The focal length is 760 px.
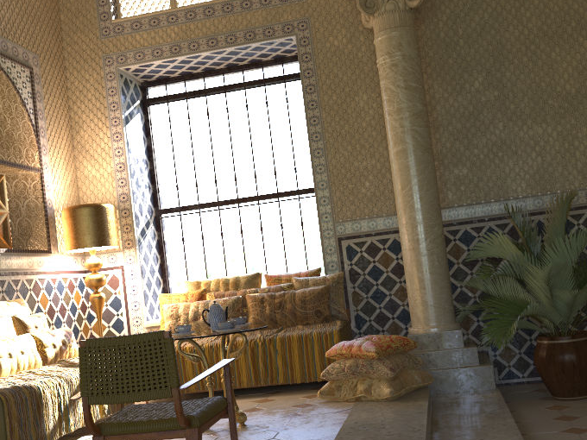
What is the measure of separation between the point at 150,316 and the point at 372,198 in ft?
12.7

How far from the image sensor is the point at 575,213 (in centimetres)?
1042

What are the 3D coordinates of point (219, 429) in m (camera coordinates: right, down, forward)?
(-0.75, 2.13, 7.72)

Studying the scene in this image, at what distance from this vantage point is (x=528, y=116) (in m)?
10.6

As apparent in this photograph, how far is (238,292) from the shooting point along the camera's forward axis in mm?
10759

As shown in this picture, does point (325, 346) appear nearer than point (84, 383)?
No

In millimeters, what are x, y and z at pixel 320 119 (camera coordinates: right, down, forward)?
(394, -1460, 11140)

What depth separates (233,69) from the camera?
12.4 metres

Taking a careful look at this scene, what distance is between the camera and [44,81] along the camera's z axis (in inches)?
441

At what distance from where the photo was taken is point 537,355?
9.10 m

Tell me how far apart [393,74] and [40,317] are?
5.43m

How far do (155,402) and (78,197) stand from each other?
3522 millimetres

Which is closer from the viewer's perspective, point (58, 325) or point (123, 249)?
point (58, 325)

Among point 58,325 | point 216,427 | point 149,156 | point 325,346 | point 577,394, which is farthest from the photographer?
point 149,156

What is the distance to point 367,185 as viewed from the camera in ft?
36.0

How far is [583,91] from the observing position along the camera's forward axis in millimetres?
10501

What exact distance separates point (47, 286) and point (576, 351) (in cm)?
686

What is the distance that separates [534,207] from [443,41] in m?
2.66

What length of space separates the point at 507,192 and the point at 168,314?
499 cm

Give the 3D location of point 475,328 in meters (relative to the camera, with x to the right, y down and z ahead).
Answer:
(2.51, 1.50, 10.59)

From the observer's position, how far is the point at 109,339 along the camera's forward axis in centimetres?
476

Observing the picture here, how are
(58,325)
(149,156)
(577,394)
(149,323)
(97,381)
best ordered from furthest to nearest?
(149,156), (149,323), (58,325), (577,394), (97,381)

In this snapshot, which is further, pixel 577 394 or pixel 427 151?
pixel 427 151
